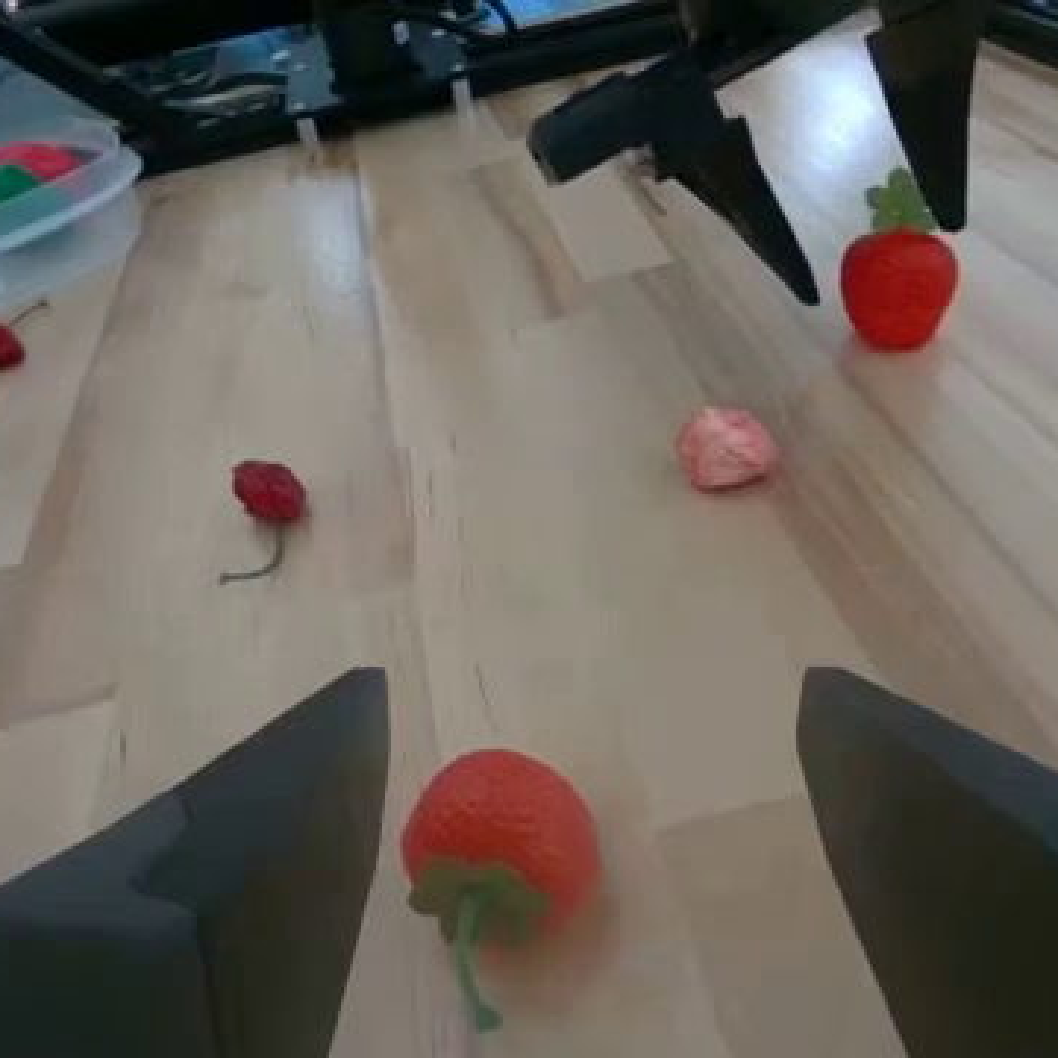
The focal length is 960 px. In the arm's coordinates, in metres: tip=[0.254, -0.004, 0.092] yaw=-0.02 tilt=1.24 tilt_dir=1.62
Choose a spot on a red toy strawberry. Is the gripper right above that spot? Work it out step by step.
Red toy strawberry: at (900, 263)
Going straight down, the gripper lands: below the image
Error right in the image ~ 0.108 m
Error up in the image ~ 0.236 m
Image right, in the arm's axes = (cos(yaw), sin(yaw)) = (cos(-0.02), sin(-0.02)) = (1.000, -0.020)
Image up, in the arm's axes = (-sin(yaw), cos(yaw)) = (0.020, 1.000)
Move = error right * image right + error up * image up = 0.108 * (1.000, -0.020) + 0.236 * (0.020, 1.000) = (0.113, 0.234) m
New position = tip + move = (0.254, -0.004) + (0.113, 0.234) = (0.367, 0.230) m
Distance to move = sqrt(0.113**2 + 0.234**2) = 0.260 m
Lined up (within 0.02 m)? 0.260 >= 0.02, so no
